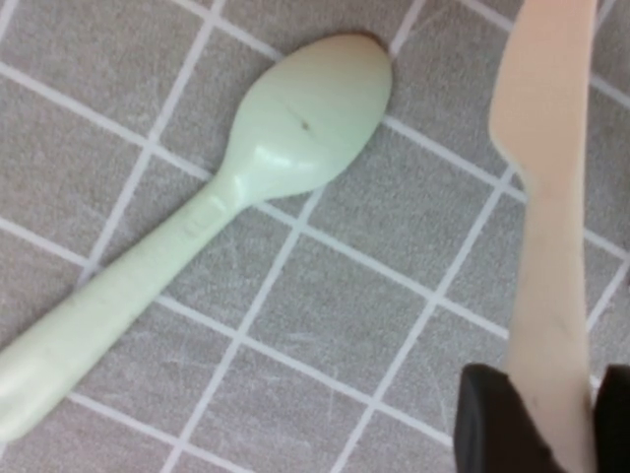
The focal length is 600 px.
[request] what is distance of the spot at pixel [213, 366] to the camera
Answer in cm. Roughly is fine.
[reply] 19
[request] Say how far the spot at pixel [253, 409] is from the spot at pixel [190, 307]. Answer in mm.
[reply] 38
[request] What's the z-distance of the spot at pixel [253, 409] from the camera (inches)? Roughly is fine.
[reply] 7
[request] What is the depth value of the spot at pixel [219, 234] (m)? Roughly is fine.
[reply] 0.18
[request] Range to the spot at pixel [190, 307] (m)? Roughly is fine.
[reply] 0.18
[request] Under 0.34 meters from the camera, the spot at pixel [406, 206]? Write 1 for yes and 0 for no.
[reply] 1
